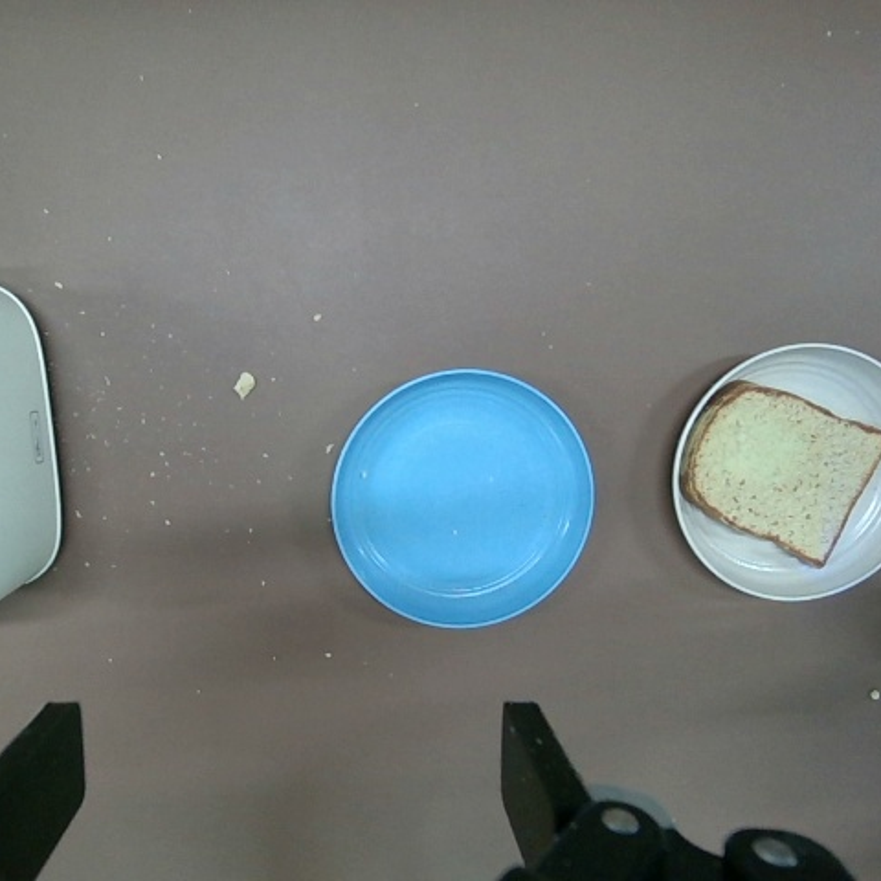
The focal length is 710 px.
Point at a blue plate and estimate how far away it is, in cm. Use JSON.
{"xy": [463, 500], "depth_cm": 55.3}
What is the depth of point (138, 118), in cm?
51.9
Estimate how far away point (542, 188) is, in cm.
53.0
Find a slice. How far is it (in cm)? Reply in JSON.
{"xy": [771, 467], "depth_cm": 53.5}
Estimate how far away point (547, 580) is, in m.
0.550
